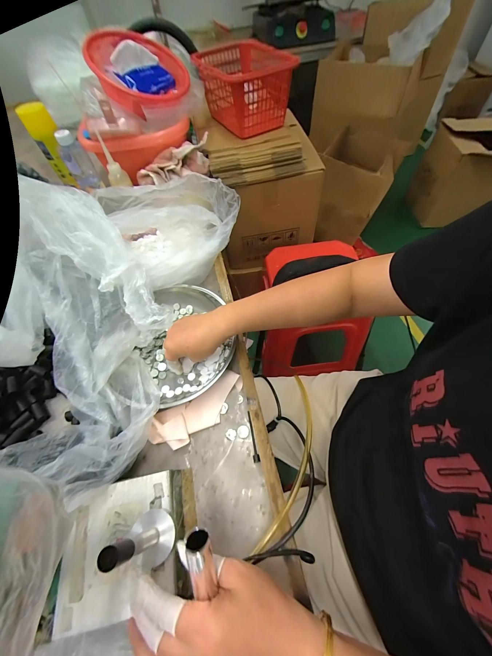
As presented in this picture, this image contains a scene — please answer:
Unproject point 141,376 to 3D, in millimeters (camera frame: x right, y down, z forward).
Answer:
(-162, 75, 390)

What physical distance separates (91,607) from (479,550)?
0.351 m

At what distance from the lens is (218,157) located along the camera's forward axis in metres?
0.649

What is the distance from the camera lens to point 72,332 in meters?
0.376

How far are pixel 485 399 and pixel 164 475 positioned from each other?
0.330 metres

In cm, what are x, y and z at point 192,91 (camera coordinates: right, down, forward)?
(-13.6, -60.5, 64.4)

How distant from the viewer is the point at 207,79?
0.694m

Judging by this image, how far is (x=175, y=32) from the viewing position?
749 millimetres

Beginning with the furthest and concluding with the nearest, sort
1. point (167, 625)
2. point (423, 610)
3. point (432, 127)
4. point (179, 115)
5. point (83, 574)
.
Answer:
point (432, 127) > point (179, 115) > point (83, 574) > point (423, 610) > point (167, 625)

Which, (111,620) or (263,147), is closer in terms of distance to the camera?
(111,620)

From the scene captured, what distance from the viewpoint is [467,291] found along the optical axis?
205 mm

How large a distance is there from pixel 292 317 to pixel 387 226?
1.406 metres

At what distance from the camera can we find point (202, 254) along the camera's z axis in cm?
46.4

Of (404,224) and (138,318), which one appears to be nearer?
(138,318)

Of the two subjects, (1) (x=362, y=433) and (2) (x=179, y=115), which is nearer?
(1) (x=362, y=433)

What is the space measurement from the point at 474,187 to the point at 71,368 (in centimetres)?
170.7

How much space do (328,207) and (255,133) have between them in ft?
1.824

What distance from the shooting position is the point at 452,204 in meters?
1.263

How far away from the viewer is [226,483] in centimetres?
34.2

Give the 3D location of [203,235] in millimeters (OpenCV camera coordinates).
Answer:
(-82, -179, 488)

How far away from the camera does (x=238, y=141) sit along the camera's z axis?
667 mm

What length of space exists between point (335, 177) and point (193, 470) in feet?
3.606

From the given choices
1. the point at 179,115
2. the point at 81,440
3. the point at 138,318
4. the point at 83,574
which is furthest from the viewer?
the point at 179,115
